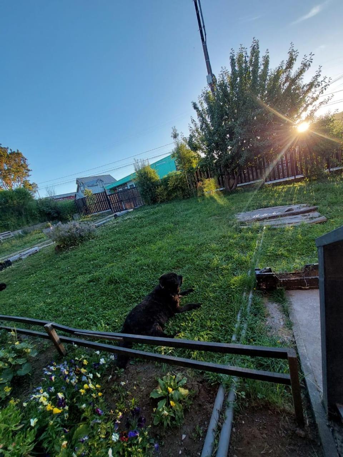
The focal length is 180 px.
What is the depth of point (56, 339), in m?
1.678
